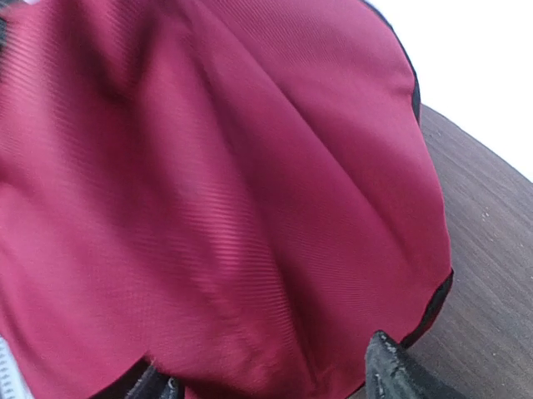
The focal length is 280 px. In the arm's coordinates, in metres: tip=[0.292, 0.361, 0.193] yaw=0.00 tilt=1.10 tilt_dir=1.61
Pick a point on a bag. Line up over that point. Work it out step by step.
Bag: pixel (222, 204)
Spot straight below the gripper: (275, 348)
Error right in the image ≈ -0.008 m
Error up in the image ≈ 0.025 m
Image right, in the arm's axes = (cos(yaw), sin(yaw)) = (cos(0.00), sin(0.00)) = (1.000, 0.000)
Image up, in the arm's axes = (-sin(yaw), cos(yaw)) = (0.000, 1.000)
Move = error right * image right + error up * image up = -0.008 * (1.000, 0.000) + 0.025 * (0.000, 1.000) = (-0.008, 0.025) m
New position = tip + move = (0.292, 0.361) + (-0.008, 0.025) = (0.284, 0.386) m
Length of the move = sqrt((-0.008)^2 + 0.025^2) = 0.026 m
Lined up before the move (within 0.02 m)? 0.026 >= 0.02, so no
